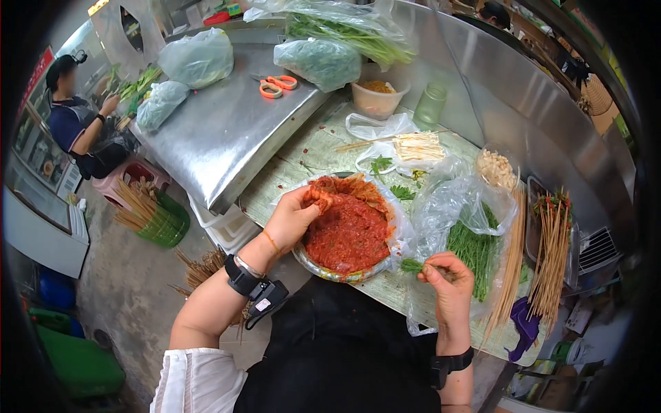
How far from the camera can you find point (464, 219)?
0.367 metres

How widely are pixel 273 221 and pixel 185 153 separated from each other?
11.81 inches

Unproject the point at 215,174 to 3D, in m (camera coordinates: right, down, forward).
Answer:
(-0.219, -0.062, 0.375)

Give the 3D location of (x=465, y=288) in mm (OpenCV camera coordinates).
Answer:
(202, 119, 243)

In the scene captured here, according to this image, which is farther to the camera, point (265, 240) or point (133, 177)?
point (133, 177)

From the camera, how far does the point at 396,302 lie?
0.378 metres

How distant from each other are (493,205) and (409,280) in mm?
256

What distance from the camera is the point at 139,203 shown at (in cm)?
69.0

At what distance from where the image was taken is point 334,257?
0.368 meters

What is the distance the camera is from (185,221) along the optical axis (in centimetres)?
102.3

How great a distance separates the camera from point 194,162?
15.30 inches

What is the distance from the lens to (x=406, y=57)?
403mm

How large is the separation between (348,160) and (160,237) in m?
1.067

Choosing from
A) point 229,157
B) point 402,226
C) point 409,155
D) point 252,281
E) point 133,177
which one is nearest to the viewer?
point 252,281

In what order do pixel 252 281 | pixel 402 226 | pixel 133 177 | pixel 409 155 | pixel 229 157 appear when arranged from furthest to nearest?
pixel 133 177 > pixel 409 155 > pixel 229 157 > pixel 402 226 > pixel 252 281

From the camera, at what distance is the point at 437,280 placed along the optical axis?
10.31 inches

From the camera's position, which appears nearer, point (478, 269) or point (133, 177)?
point (478, 269)

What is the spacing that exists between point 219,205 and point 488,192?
21.82 inches

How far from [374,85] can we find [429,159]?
0.272m

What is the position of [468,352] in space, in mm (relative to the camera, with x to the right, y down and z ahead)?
(230, 238, 224)

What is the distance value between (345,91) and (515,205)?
58.7 centimetres

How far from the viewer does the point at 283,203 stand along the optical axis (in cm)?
31.4
